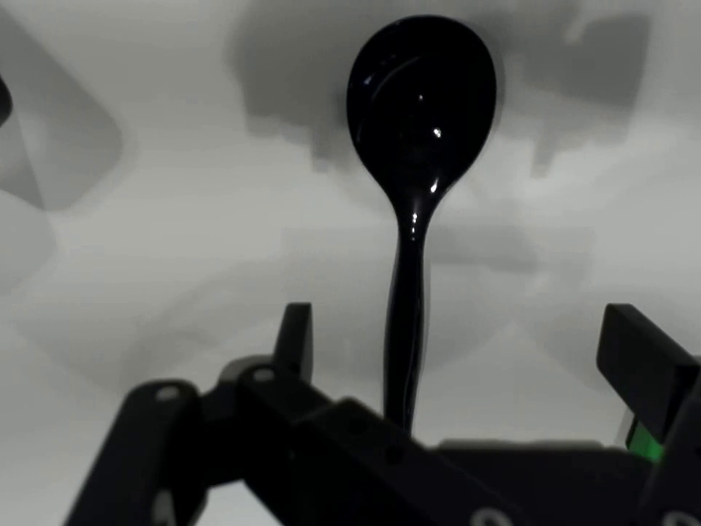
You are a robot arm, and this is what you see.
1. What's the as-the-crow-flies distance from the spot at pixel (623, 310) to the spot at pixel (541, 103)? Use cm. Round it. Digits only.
10
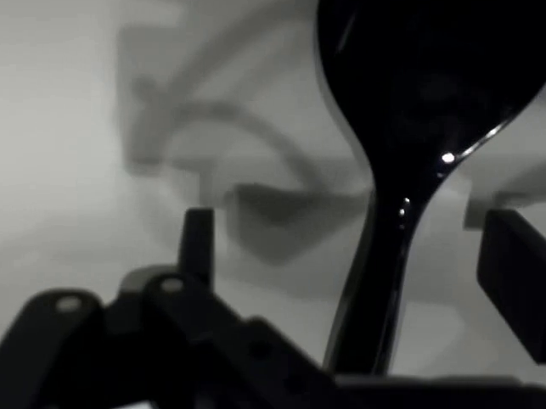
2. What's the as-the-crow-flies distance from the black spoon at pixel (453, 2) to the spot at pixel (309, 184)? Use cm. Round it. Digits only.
6
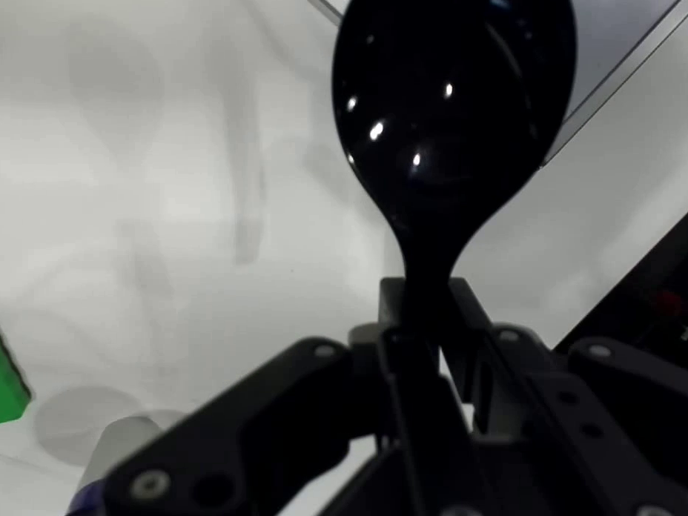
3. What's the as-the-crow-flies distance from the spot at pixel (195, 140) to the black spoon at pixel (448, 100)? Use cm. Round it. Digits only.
22
